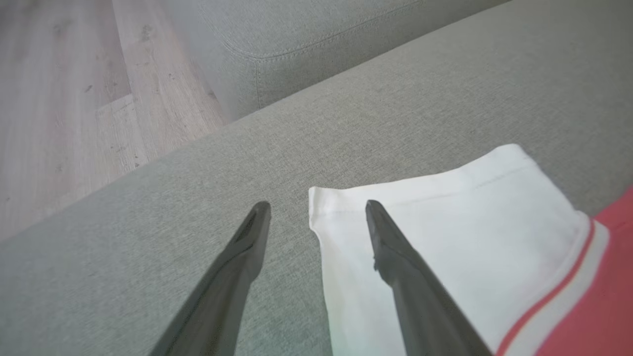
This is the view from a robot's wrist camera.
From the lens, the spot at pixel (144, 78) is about 834 mm away.
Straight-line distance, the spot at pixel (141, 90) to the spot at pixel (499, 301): 1050 mm.
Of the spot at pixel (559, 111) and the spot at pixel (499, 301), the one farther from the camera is the spot at pixel (559, 111).
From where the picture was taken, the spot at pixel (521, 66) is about 201 mm away.
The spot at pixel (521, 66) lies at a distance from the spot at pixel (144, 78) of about 1052 mm.
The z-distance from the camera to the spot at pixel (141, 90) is 804 mm.
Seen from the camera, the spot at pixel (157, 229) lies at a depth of 160 mm.
